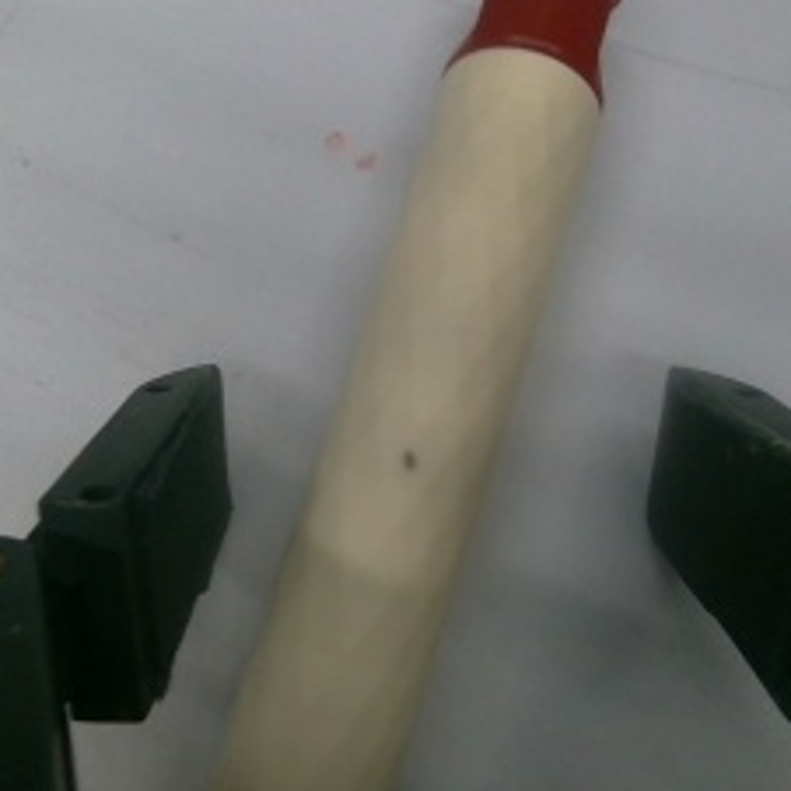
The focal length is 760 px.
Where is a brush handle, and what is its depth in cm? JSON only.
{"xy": [435, 362], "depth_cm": 9.6}
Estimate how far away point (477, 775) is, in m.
0.098
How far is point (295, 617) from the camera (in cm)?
9.3
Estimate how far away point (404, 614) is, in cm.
9.2
